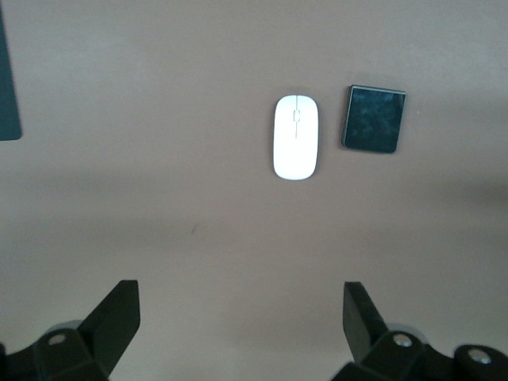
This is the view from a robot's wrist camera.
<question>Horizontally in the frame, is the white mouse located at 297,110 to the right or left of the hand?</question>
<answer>right</answer>
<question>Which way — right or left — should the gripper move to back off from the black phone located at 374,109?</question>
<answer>left</answer>
